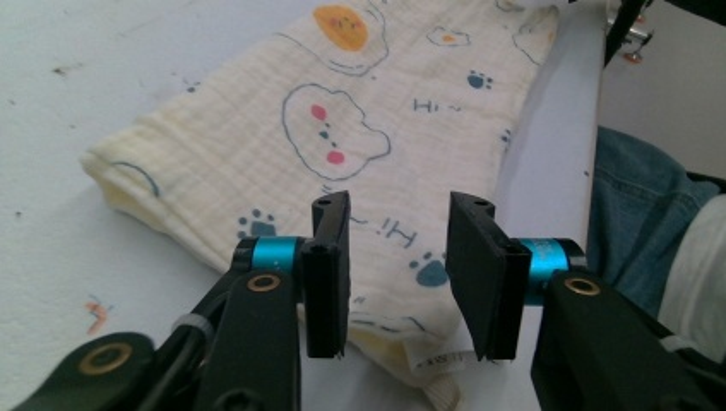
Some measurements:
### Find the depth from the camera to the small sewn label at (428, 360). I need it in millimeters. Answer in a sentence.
That's 119 mm.

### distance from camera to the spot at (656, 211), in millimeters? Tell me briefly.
Estimated at 296 mm.

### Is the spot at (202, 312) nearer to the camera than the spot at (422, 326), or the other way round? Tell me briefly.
Looks like the spot at (202, 312).

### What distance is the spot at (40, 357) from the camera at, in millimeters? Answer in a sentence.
I'd estimate 113 mm.

